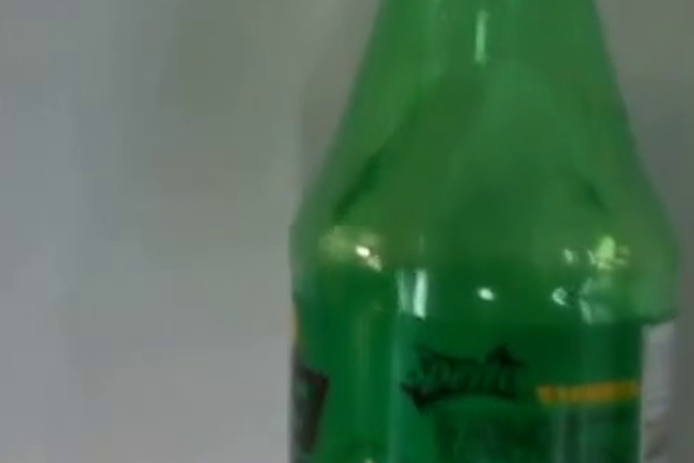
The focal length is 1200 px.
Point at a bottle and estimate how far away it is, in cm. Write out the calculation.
Position in the image: (483, 244)
Opposite edges: (299, 209), (661, 209)
Size in the image = 661 - 299 = 362 px
Actual size ≈ 5.7 cm
Distance = focal length · actual size / size in the image = 1200 · 5.7 / 362 = 18.9 cm
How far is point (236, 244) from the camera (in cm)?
23.4
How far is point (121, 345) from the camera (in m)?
0.239
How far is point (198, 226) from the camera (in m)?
0.234
